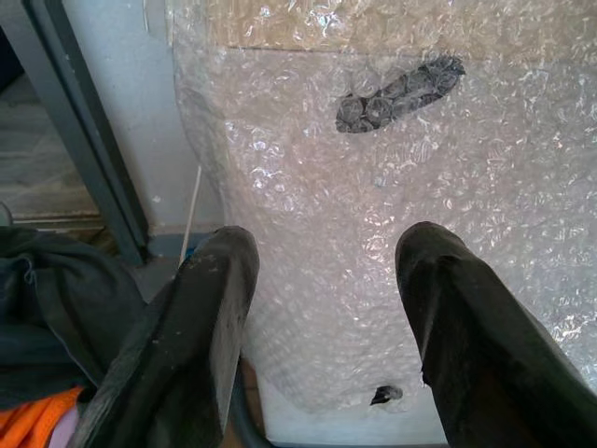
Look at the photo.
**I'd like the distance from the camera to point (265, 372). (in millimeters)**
321 mm

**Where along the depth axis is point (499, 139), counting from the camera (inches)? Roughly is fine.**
7 in

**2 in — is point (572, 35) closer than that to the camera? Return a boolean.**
false

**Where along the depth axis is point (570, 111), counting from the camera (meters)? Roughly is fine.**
0.16 m

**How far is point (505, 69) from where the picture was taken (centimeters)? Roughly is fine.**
15 cm

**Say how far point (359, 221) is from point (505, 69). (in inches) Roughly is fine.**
4 in

